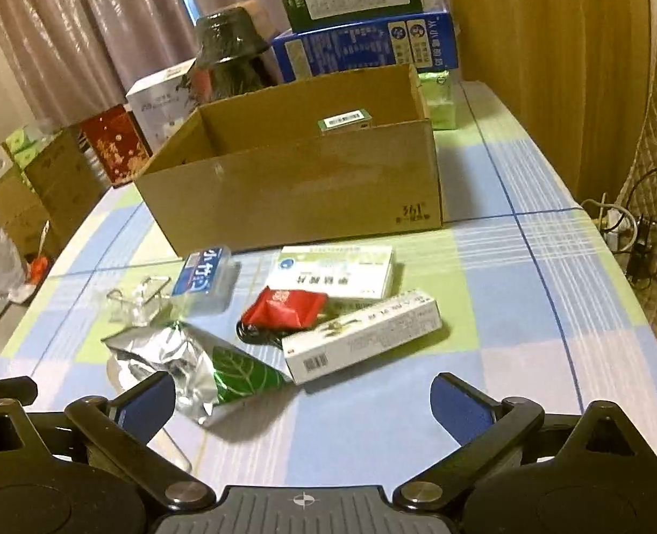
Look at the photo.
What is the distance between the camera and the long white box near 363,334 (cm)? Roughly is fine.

Looks like 30 cm.

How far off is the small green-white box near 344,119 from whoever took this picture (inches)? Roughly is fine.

17 in.

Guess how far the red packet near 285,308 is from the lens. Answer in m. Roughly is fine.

The depth is 0.34 m.

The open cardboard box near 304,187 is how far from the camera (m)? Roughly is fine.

Around 0.42 m.

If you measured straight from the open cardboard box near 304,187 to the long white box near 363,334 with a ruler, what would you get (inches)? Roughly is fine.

It comes to 7 in.

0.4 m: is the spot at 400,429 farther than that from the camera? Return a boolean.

False

